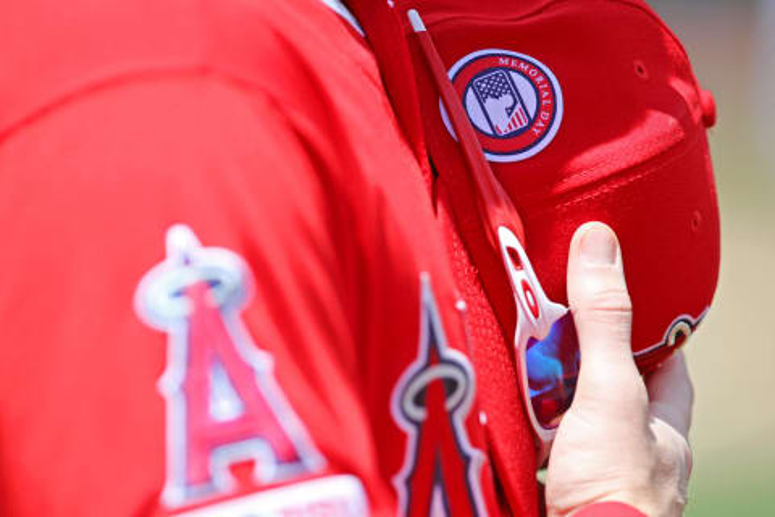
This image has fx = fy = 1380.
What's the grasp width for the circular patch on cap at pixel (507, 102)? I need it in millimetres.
41 mm.
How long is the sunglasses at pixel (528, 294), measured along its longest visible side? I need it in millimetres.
162 mm.
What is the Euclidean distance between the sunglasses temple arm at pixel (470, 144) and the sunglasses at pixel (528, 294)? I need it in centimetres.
5.5 cm.
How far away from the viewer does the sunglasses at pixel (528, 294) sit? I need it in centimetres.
47.4 cm.
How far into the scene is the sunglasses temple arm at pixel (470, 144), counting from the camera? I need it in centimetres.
47.4 cm.
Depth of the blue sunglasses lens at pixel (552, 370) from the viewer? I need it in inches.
19.7 in.
